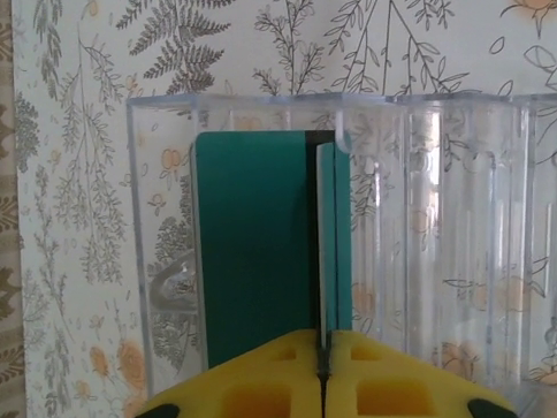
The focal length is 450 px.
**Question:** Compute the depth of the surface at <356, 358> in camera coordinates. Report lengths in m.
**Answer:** 0.079 metres

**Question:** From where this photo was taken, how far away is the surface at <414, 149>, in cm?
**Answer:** 16.8 centimetres

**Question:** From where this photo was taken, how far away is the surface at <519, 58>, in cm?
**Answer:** 14.2 centimetres

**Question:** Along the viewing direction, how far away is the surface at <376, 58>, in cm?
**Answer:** 17.2 centimetres

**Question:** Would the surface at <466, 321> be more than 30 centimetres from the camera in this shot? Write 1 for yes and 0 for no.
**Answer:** 0

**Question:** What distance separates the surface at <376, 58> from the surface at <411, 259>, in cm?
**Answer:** 8.1 centimetres

